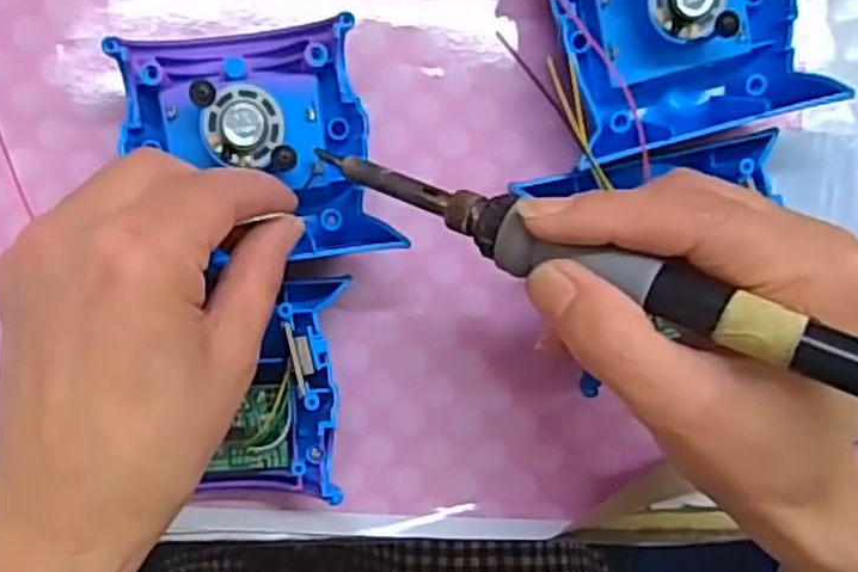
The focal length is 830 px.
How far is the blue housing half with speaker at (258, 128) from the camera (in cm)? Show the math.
Edges: (103, 41), (407, 247)
Physical size ~ 12.4 cm
Apparent size = sqrt((407 - 103)**2 + (247 - 41)**2) = 367 px
Depth = focal length * physical size / apparent size = 830 * 12.4 / 367 = 28.0 cm
